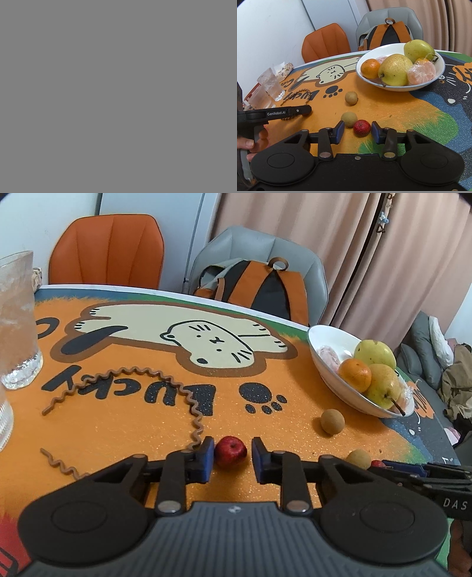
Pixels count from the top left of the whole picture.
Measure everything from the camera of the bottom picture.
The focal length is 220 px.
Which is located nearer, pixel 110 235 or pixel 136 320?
pixel 136 320

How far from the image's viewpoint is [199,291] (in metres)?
0.599

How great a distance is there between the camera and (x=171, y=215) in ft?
2.184

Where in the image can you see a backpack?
(260,284)

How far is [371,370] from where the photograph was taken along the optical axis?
0.771 ft

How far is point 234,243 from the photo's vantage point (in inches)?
25.05

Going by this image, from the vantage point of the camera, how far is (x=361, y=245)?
1.021 m

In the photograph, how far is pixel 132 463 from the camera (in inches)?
3.45

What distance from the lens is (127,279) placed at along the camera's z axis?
728 mm

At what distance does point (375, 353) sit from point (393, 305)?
1.598 meters

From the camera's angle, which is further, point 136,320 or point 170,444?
point 136,320

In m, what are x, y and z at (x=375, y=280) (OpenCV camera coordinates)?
(1.011, -0.779, 1.181)

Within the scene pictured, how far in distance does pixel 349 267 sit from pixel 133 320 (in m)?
1.461

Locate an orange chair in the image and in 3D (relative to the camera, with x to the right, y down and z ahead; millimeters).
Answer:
(106, 249), at (-504, -557, 629)

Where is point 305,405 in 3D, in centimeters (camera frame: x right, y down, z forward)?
(8.1, 1.7, 23.7)

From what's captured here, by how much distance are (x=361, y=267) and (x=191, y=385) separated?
5.121 ft

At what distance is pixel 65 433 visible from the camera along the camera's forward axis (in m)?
0.135

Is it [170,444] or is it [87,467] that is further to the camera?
[170,444]

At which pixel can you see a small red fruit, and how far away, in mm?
(230, 451), 141 mm

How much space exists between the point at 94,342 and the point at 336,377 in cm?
28.5

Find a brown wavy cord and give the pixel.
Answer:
(189, 397)
